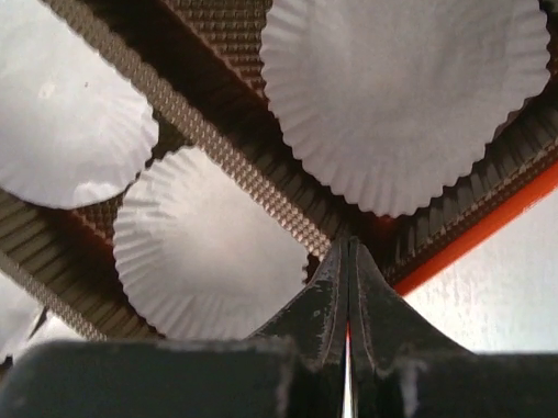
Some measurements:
Work out which of the point at (x=475, y=394) and the point at (x=111, y=179) is closer to the camera.
=> the point at (x=475, y=394)
Could you check if the point at (x=223, y=49) is closer to the camera than 0.08 m?
=> nope
Which is the more distant of the point at (x=263, y=112) and the point at (x=133, y=324)?
=> the point at (x=133, y=324)
how far away is the point at (x=494, y=25) from the camera in this shot
In m, please. No need to be exact.
=> 0.13 m
Where along the depth axis is the point at (x=406, y=371), counting from the camera? In m, please. No need to be exact.
=> 0.03 m
